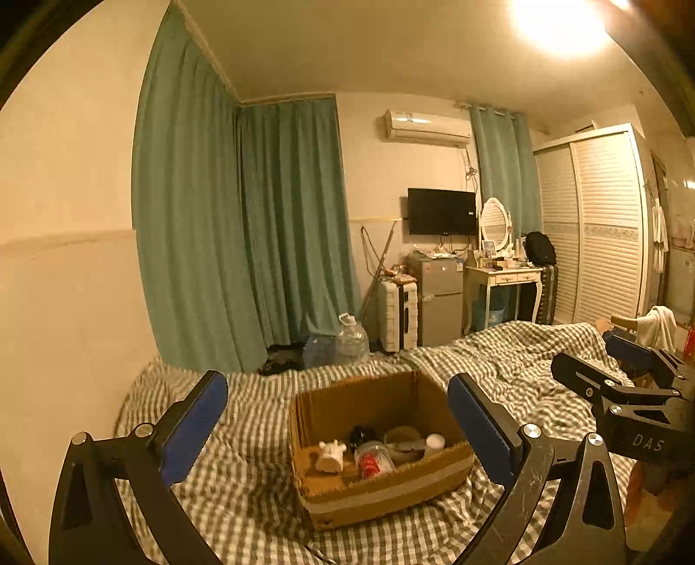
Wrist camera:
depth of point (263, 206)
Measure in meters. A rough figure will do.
Roughly 2.3 m from the viewpoint.
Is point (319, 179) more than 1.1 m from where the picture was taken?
Yes
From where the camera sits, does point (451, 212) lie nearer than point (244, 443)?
No
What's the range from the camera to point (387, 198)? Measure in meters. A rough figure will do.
The depth is 2.3 m.
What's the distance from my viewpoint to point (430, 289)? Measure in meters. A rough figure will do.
I'd estimate 2.1 m.
